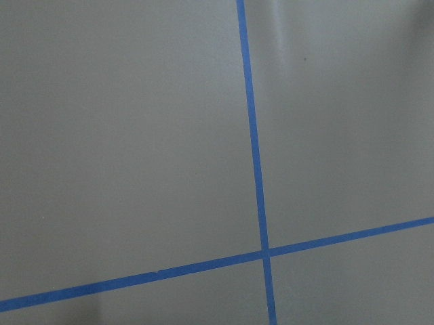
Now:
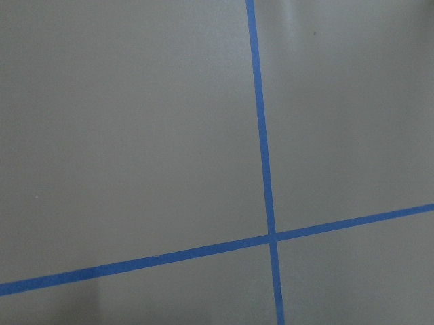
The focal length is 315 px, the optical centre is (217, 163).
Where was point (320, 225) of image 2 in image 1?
[312, 241]
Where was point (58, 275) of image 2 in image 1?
[62, 291]
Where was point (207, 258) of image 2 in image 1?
[203, 273]
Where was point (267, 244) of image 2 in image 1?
[261, 260]
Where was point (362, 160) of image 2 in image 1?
[352, 178]
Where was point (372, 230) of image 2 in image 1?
[363, 245]
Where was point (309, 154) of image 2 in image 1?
[301, 172]
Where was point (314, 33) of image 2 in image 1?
[305, 58]
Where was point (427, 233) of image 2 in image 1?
[418, 247]
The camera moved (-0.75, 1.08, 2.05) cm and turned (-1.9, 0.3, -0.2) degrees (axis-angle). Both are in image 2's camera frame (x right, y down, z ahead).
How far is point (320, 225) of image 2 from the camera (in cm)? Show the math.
Match in image 1: (312, 241)
Lens distortion: small
With the camera's turn undone = (312, 241) rotated by (1.9, -0.3, 0.2) degrees = (309, 230)
Shift in x = 309 - 320 = -11 px
Pixels from centre = 309 - 217 = 92 px
Depth = (focal length * move right - pixels from centre * move ahead) / shift = (315 * (-0.75) - 92 * 2.05) / (-11) = (-236.25 - 188.6) / (-11) = -424.85 / (-11) = 38.6 cm
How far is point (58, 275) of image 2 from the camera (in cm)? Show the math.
Match in image 1: (62, 291)
Lens distortion: small
With the camera's turn undone = (62, 291) rotated by (1.9, -0.3, 0.2) degrees = (62, 279)
Shift in x = 62 - 58 = 4 px, too small to triangulate
Estimated depth ~ 28.5 cm
